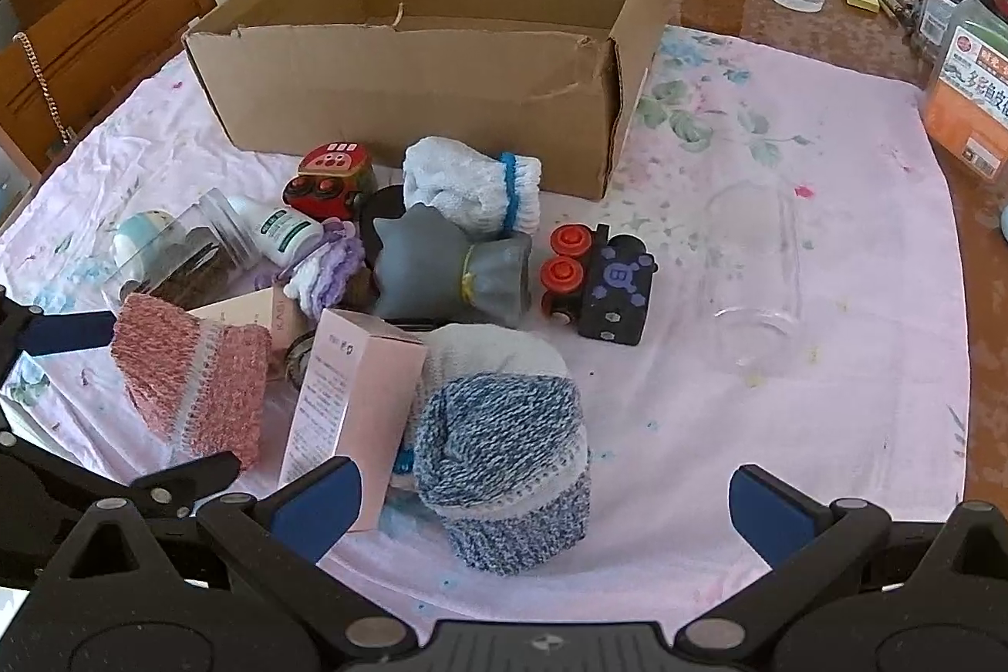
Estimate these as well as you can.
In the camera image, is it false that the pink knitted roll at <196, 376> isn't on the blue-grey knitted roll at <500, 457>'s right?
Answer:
no
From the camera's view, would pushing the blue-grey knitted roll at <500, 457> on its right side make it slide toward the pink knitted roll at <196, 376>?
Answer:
yes
